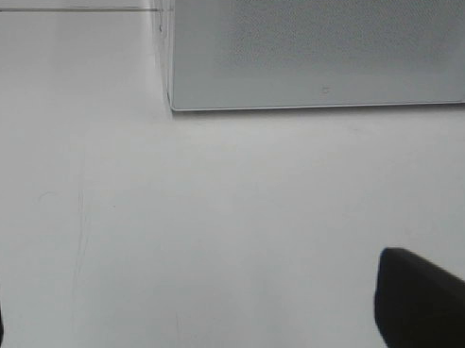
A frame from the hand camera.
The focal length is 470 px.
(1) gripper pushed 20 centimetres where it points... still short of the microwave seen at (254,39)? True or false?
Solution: true
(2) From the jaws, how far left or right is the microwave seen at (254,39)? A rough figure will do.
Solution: 7 centimetres right
